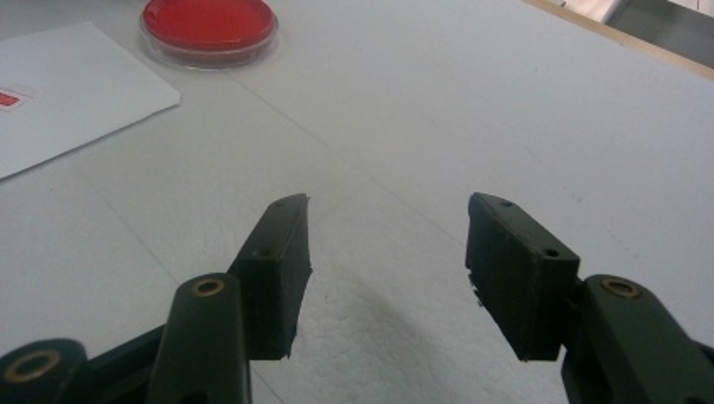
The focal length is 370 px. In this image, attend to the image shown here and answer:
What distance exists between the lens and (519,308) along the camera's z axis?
7.6 cm

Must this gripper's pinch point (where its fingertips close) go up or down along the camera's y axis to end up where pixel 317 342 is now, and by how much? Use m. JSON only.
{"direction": "down", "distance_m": 0.041}

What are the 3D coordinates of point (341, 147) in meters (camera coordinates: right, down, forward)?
(-0.008, -0.027, 0.186)

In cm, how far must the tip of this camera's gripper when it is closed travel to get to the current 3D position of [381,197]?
5.6

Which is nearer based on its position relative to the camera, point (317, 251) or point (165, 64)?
point (317, 251)

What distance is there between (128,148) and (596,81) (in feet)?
1.01

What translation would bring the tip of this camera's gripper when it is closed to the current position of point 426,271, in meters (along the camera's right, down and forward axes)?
(0.019, 0.022, 0.033)

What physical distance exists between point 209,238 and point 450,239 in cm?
9.9

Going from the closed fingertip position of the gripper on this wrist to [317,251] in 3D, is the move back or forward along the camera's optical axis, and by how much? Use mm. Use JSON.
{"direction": "forward", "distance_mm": 33}

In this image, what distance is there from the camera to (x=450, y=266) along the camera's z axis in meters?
0.15

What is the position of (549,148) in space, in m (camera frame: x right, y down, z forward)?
(0.111, -0.030, 0.209)

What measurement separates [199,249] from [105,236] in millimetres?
35

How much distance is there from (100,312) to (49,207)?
5.3 cm

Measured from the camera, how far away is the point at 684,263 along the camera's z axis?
16.8 centimetres

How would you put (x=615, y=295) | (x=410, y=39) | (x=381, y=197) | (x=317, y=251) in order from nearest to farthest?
(x=615, y=295)
(x=317, y=251)
(x=381, y=197)
(x=410, y=39)

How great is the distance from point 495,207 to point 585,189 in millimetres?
133

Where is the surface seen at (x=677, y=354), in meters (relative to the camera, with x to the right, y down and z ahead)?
(0.045, 0.021, 0.051)

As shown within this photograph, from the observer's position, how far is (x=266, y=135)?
0.18 m

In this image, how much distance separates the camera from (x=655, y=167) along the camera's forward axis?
0.21 m

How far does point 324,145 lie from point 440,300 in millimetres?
93

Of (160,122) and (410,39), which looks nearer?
(160,122)

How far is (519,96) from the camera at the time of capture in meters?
0.24

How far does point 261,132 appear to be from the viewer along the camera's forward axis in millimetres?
184

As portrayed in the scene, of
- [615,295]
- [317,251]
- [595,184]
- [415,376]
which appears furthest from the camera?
[595,184]

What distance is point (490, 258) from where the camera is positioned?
87mm

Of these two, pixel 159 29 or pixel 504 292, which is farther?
pixel 159 29

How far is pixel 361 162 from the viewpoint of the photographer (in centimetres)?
18.0
